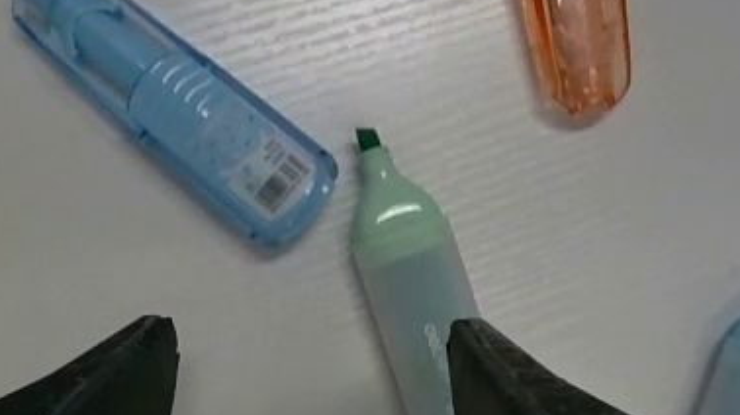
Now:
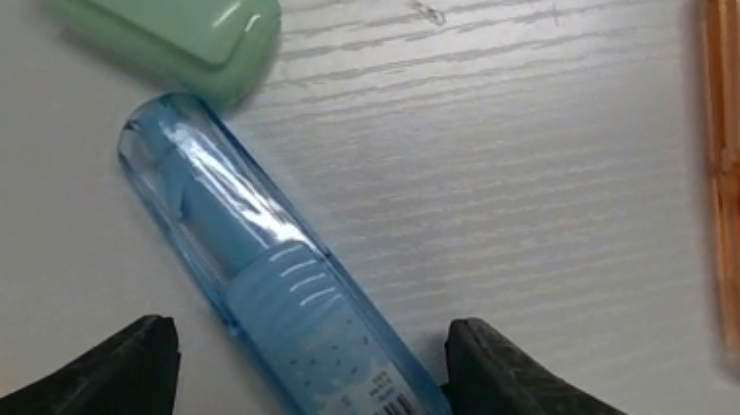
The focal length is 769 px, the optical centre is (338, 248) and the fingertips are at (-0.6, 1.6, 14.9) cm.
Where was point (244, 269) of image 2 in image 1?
[137, 84]
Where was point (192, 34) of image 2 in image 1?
out of view
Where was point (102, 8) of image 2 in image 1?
out of view
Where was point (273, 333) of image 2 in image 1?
[173, 129]
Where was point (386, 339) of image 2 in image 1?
[266, 113]
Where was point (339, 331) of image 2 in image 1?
[228, 114]
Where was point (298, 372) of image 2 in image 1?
[203, 156]
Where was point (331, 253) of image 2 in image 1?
[203, 55]
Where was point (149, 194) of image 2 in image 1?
[47, 46]
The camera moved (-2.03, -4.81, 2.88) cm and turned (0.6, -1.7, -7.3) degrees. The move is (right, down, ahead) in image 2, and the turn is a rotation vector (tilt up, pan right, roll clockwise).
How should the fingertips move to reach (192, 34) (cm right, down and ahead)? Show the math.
Match in image 1: out of view, so can't triangulate
Depth ≈ 13.9 cm
Right of the camera = (x − centre x) × depth ÷ focal length = (192 − 338) × 13.9 ÷ 769 = -2.6 cm
Down from the camera = (y − centre y) × depth ÷ focal length = (34 − 248) × 13.9 ÷ 769 = -3.9 cm
Offset = (right, down, depth) − fingertips = (-2.6, -3.9, 13.9) − (-0.6, 1.6, 14.9) = (-2.0, -5.5, -1.0) cm
Is that point where the fingertips would close? no
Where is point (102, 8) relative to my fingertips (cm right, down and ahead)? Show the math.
Match in image 1: out of view, so can't triangulate
Depth ≈ 13.8 cm
Right of the camera = (x − centre x) × depth ÷ focal length = (102 − 338) × 13.8 ÷ 769 = -4.2 cm
Down from the camera = (y − centre y) × depth ÷ focal length = (8 − 248) × 13.8 ÷ 769 = -4.3 cm
Offset = (right, down, depth) − fingertips = (-4.2, -4.3, 13.8) − (-0.6, 1.6, 14.9) = (-3.6, -5.9, -1.1) cm
Is that point where the fingertips would close? no
